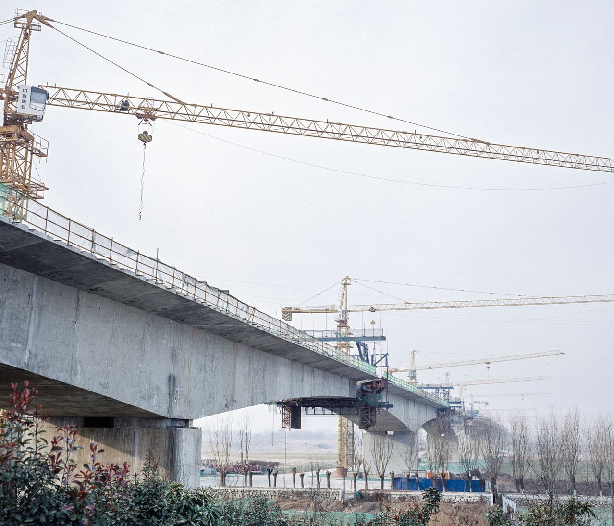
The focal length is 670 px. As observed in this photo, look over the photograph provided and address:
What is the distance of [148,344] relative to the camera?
29.2 m

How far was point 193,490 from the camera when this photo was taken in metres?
19.9

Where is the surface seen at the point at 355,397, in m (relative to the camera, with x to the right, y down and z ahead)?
(4.58, 12.82, 63.80)

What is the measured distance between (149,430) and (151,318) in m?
5.42

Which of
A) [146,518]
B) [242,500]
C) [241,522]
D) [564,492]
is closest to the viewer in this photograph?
[146,518]

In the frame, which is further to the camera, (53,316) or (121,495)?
(53,316)

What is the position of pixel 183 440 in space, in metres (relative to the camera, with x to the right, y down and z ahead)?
(-5.72, 8.19, 31.10)

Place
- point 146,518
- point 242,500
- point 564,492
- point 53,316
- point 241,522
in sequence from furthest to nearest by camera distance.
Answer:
point 564,492, point 242,500, point 53,316, point 241,522, point 146,518

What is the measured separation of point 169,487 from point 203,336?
14.4 m

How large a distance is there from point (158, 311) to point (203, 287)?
223 cm

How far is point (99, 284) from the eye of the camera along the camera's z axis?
83.1 ft

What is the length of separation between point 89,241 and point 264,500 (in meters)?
10.5

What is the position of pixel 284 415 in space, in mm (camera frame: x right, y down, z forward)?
(-2322, 15873, 69840)

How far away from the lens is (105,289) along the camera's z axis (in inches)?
1023

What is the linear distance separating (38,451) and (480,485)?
213 feet

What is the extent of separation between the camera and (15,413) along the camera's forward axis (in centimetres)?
906

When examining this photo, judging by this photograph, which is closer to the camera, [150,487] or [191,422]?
[150,487]

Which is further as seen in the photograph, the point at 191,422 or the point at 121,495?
the point at 191,422

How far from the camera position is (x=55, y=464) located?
359 inches

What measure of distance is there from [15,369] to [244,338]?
15415 mm

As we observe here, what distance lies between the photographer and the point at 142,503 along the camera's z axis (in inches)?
638

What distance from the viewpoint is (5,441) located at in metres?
8.87

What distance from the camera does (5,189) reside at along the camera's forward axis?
20215mm
